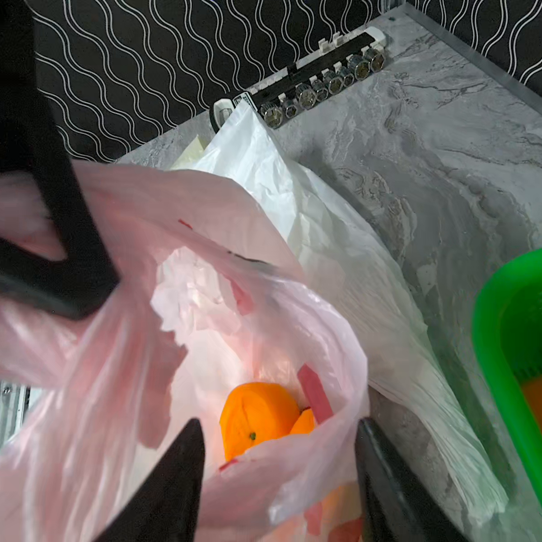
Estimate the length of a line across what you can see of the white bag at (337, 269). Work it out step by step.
Physical size ≈ 40.8 cm
Edges: (222, 128), (484, 450)
Size in the image = √((484 - 222)² + (450 - 128)²) = 415 px
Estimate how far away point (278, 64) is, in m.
0.642
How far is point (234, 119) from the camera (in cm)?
37.2
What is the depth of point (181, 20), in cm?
53.4
